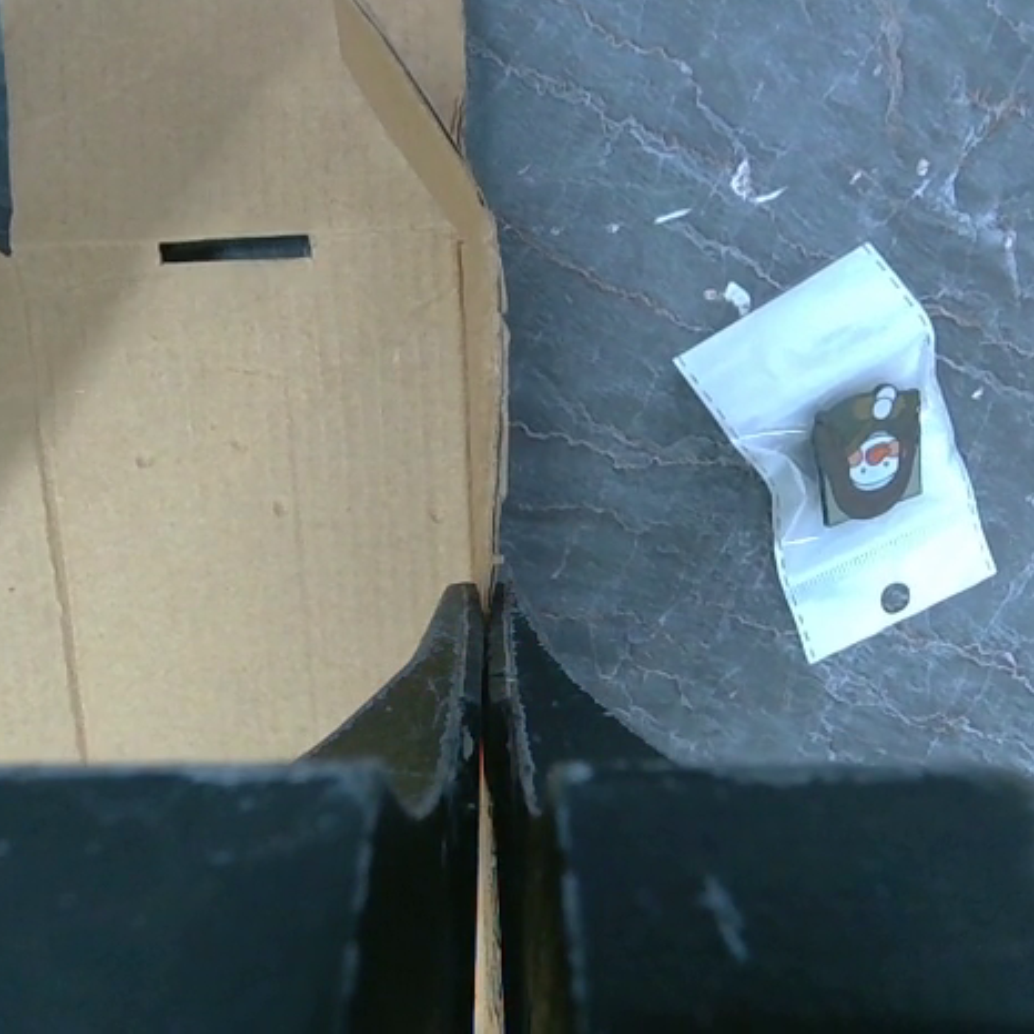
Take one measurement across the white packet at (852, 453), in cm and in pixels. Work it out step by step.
True size: about 8.3 cm
Endpoints: (781, 295), (922, 609)
Apparent size = sqrt((922 - 781)^2 + (609 - 295)^2) = 344 px
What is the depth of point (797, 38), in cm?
18.6
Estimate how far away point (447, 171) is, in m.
0.168
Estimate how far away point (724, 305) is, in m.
0.193
